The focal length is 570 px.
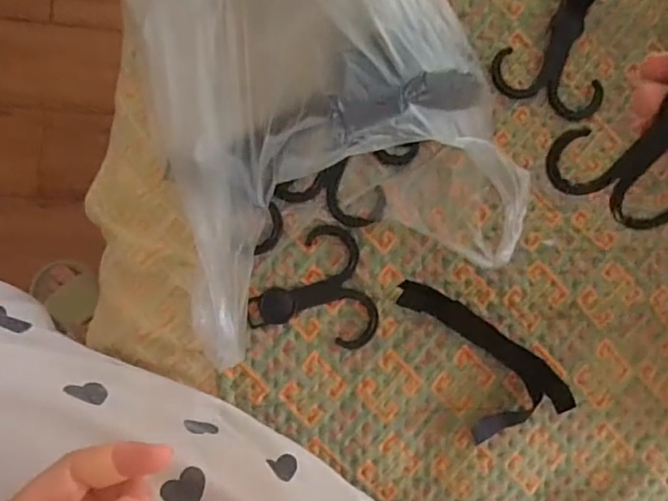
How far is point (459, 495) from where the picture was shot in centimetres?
43.0

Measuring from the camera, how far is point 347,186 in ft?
1.508

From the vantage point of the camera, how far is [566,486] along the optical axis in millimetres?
440

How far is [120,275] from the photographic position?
17.56 inches

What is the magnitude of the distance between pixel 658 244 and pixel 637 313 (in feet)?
0.186

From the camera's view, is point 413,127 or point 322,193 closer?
point 413,127

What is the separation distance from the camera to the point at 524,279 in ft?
1.463

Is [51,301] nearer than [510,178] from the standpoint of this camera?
No

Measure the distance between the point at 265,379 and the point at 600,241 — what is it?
0.285m

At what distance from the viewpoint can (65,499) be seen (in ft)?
0.736

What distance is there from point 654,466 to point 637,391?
62 millimetres

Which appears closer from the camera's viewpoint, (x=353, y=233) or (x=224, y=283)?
(x=224, y=283)

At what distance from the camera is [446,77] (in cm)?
40.2

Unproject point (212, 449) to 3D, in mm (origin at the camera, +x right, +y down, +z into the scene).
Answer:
(-74, 122, 339)

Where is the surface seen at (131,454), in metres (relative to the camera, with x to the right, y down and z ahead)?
(-0.085, 0.086, 0.234)

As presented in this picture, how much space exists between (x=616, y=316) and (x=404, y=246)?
0.183 meters

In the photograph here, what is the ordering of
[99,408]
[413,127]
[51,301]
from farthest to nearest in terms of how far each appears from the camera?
[51,301] > [413,127] > [99,408]

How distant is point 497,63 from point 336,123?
209 mm

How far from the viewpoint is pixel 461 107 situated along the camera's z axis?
0.424 m

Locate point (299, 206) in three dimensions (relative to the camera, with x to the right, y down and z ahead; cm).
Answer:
(-2.6, -3.2, 44.5)

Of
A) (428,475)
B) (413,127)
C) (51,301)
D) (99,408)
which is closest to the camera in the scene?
(99,408)

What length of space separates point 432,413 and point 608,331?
16.1 centimetres

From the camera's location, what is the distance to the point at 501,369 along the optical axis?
44.0 centimetres
